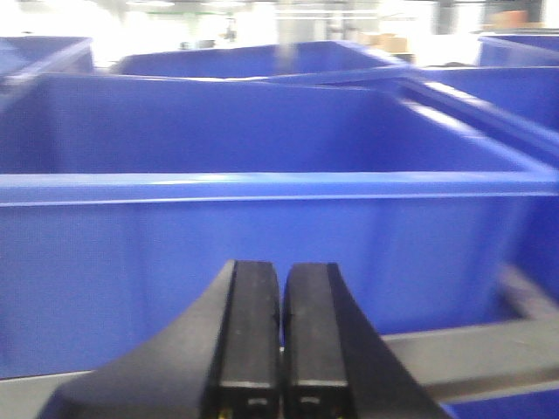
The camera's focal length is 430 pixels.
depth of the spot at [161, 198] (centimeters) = 29.1
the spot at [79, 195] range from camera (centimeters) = 27.5
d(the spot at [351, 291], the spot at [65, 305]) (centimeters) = 22.6
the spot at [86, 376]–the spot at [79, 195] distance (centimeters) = 22.8
